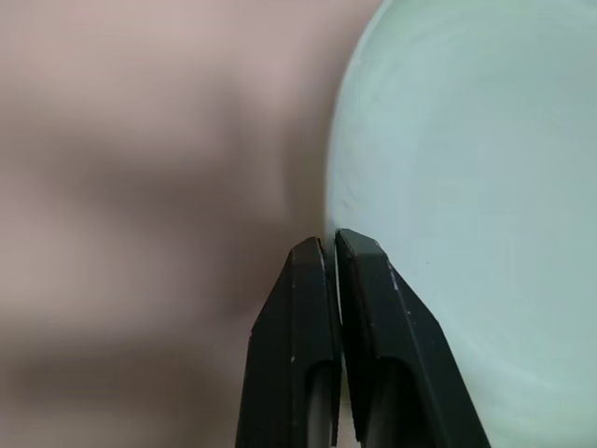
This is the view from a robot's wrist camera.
A string stretched from the spot at (324, 283) to the spot at (322, 232) would measure 37 mm.
From the look of it, the spot at (439, 260) is 117 mm from the camera.
The image puts the spot at (322, 232) at a depth of 107 mm.
Measured from the camera, the spot at (324, 283) is 72 mm away.
The real-world distance between the spot at (253, 344) and the spot at (210, 137) is approximately 66 mm.
